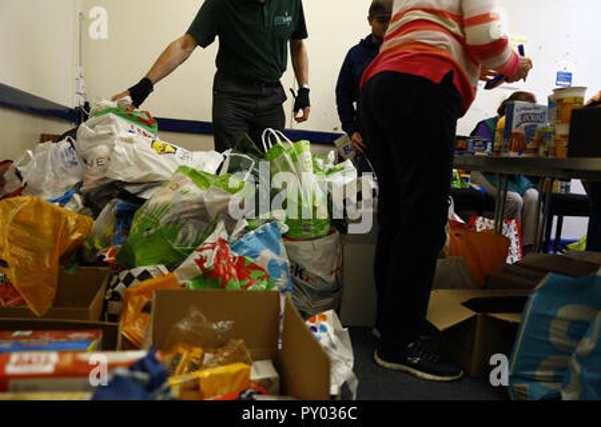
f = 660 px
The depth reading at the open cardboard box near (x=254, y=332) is 6 ft.
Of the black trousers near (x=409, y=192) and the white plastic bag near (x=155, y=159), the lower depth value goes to the black trousers.
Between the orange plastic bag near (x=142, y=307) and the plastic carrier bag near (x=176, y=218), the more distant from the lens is the plastic carrier bag.
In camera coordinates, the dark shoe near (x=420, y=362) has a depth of 6 ft.
